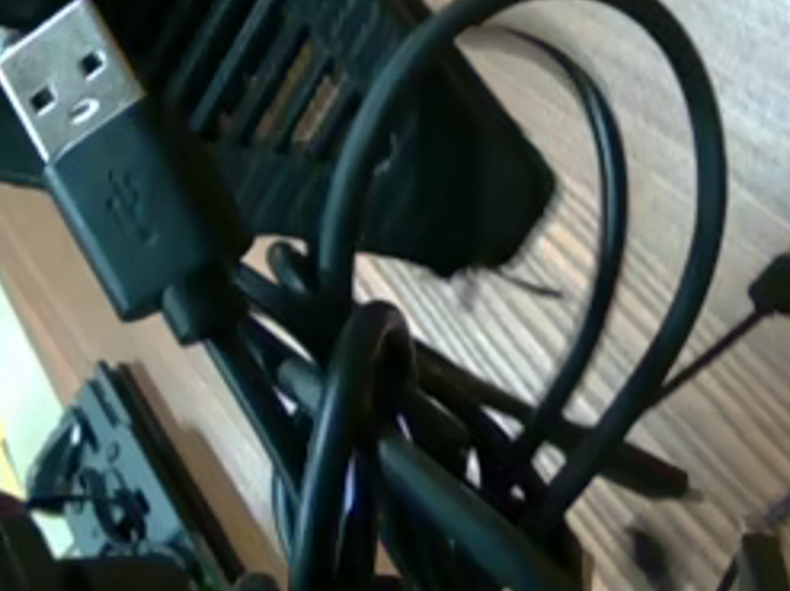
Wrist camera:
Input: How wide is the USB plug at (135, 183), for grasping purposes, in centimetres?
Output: 1.6 centimetres.
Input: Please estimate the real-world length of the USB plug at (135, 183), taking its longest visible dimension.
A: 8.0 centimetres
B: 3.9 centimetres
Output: B
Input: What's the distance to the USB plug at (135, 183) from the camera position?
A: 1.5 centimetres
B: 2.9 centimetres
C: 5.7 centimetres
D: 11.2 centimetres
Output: D
